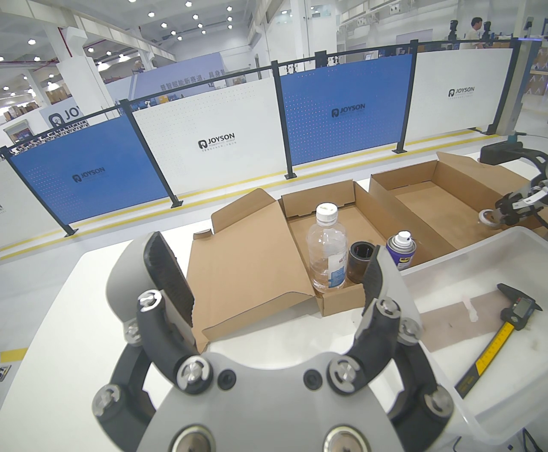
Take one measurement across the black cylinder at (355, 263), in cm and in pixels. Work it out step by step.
True size ≈ 7.8 cm
Opposite edges: (349, 279), (364, 242)
Size in pixels = √((364 − 349)² + (279 − 242)²) = 40 px
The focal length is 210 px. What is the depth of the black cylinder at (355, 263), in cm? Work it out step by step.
Distance from the camera = focal length × true size / size in pixels = 210 × 7.8 / 40 = 41.0 cm
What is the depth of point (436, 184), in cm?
58.7
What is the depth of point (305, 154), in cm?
246.5
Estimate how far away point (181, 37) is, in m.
2.83
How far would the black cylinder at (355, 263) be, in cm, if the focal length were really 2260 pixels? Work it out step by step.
Distance from the camera = focal length × true size / size in pixels = 2260 × 7.8 / 40 = 440.7 cm
